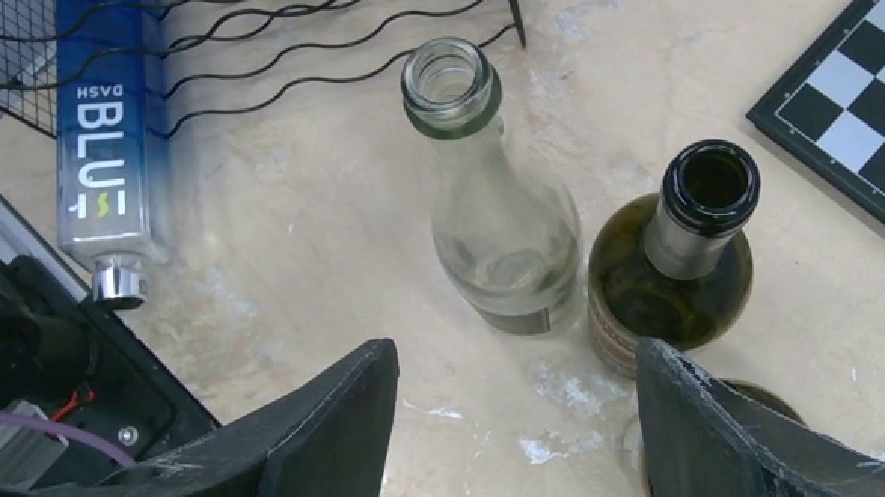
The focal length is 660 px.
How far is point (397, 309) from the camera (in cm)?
49.7
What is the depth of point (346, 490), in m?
0.103
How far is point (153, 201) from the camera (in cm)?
47.3
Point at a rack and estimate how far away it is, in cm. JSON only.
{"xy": [296, 8], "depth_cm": 56.8}
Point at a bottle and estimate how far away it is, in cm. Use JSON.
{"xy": [673, 264], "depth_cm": 24.2}
